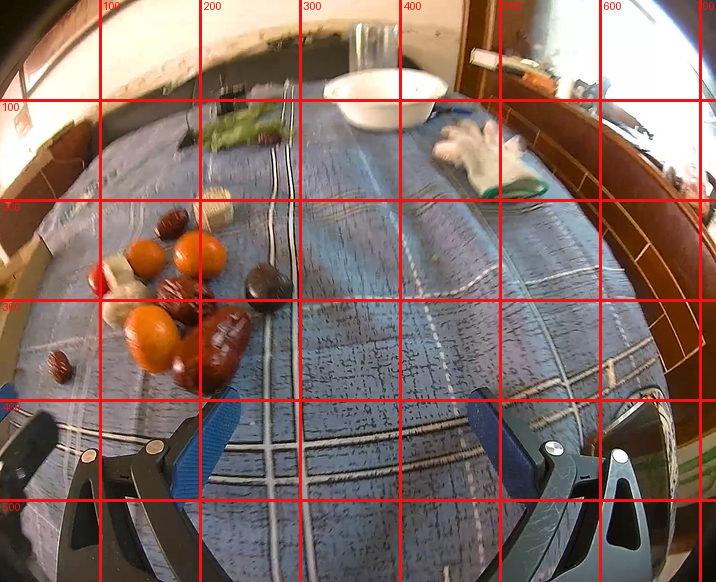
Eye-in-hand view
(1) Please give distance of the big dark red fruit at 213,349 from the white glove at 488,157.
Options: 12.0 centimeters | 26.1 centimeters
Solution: 26.1 centimeters
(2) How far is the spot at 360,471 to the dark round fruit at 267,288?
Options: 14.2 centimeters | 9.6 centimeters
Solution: 9.6 centimeters
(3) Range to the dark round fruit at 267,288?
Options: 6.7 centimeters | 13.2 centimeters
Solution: 13.2 centimeters
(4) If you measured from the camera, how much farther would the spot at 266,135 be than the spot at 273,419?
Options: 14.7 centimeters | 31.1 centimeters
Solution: 14.7 centimeters
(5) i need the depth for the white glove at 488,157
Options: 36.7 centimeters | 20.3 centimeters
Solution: 20.3 centimeters
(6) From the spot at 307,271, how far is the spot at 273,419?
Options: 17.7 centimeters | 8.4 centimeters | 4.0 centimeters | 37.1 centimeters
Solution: 8.4 centimeters
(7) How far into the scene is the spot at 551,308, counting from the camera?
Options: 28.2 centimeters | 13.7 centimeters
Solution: 13.7 centimeters
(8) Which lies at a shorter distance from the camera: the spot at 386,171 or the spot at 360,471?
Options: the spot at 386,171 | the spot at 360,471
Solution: the spot at 360,471
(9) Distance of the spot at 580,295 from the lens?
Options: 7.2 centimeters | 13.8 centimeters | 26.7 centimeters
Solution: 13.8 centimeters
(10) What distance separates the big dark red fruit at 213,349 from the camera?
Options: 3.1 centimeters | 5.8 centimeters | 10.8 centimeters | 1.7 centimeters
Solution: 10.8 centimeters
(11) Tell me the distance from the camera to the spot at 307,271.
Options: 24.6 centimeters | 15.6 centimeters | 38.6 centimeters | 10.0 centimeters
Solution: 15.6 centimeters
